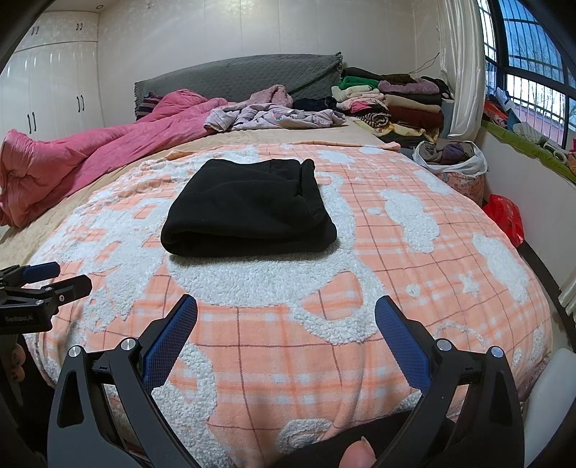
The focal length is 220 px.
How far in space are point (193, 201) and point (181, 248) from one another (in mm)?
58

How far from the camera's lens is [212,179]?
32.7 centimetres

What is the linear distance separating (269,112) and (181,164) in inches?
26.69

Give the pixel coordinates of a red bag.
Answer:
[504,215]

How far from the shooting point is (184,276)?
22.6 cm

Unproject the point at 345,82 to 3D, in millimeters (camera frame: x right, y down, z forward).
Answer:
(490, -1268, 1456)

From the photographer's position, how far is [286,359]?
0.162 meters

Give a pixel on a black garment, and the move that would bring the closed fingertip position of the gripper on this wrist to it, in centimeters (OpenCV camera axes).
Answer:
(249,211), offset (-4.3, -6.4, 11.6)

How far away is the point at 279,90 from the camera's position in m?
1.552

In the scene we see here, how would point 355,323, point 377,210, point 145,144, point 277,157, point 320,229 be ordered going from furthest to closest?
point 145,144 → point 277,157 → point 377,210 → point 320,229 → point 355,323

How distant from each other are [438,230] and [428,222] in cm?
2.3

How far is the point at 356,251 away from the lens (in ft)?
0.812

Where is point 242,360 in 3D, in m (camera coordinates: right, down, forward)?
(-0.036, 0.103, 0.161)

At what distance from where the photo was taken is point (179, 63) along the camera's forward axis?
1620 mm

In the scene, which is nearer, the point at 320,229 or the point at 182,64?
the point at 320,229

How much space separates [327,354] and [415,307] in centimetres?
10.1

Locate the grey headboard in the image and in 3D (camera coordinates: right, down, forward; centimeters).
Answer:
(234, 79), at (-48.8, -149.5, 166.8)

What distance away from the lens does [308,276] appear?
226 millimetres

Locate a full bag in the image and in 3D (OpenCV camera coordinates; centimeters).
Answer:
(450,158), at (107.9, -51.5, 108.9)

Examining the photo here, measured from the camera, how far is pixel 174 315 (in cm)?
8.6

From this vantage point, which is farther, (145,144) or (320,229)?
(145,144)
